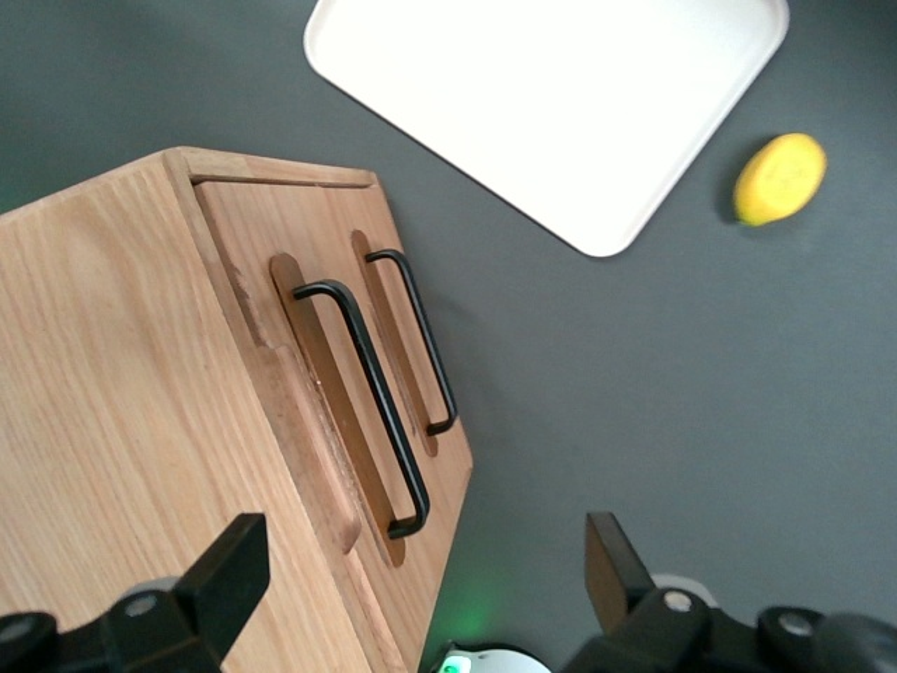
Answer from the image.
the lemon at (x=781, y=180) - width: 60 mm
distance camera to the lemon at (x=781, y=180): 459 mm
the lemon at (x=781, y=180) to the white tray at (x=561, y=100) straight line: 205 mm
